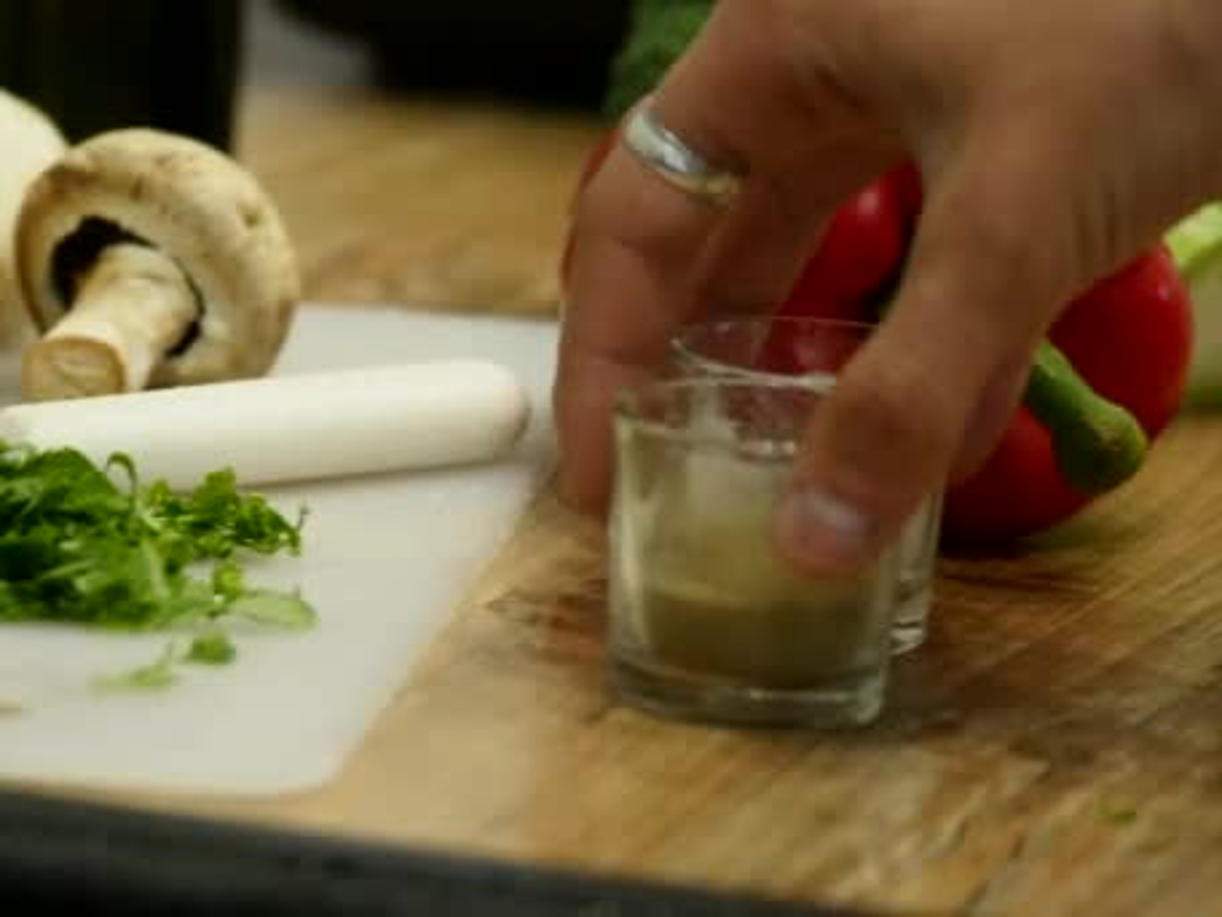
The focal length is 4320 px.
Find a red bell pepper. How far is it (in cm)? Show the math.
Location: (1070, 374)
Opposite edges: (609, 138), (1150, 438)
Size in the image = √((1150 - 609)² + (438 - 138)²) = 619 px
Actual size ≈ 12.2 cm
Distance from the camera = focal length · actual size / size in the image = 4320 · 12.2 / 619 = 85.1 cm
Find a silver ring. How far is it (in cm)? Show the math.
Location: (676, 159)
Opposite edges: (625, 121), (730, 199)
Size in the image = √((730 - 625)² + (199 - 121)²) = 131 px
Actual size ≈ 2.3 cm
Distance from the camera = focal length · actual size / size in the image = 4320 · 2.3 / 131 = 75.8 cm
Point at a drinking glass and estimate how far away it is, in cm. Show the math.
Location: (730, 564)
Opposite edges: (665, 376), (789, 725)
Size in the image = √((789 - 665)² + (725 - 376)²) = 370 px
Actual size ≈ 6.1 cm
Distance from the camera = focal length · actual size / size in the image = 4320 · 6.1 / 370 = 71.2 cm
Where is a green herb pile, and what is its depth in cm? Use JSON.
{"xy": [14, 548], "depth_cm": 75.2}
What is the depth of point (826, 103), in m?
0.737
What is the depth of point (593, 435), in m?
0.793
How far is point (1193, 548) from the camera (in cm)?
84.0
